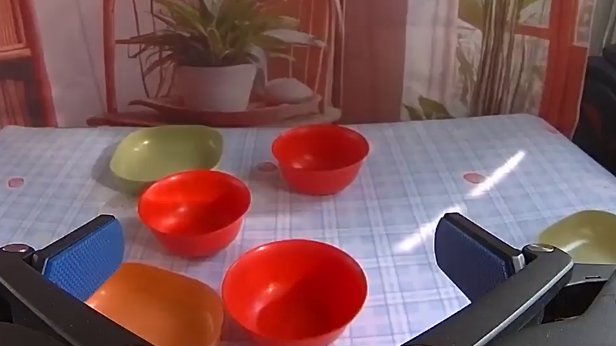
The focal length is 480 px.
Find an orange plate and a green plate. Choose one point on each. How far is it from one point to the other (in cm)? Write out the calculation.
Orange plate: at (167, 305), depth ~ 39.9 cm
Green plate: at (167, 154), depth ~ 66.9 cm
Gap in the image plane ~ 12.5 cm
Depth gap = 66.9 - 39.9 = 27.0 cm
Straight-line distance = sqrt(gap in the image plane**2 + depth gap**2) = sqrt(12.5**2 + 27.0**2) = 29.8 cm
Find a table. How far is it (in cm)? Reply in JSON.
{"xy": [430, 170], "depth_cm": 61.7}
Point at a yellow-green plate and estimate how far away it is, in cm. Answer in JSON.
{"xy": [598, 235], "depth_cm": 43.4}
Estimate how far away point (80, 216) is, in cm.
54.0
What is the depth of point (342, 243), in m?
0.494
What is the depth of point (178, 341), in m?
0.371
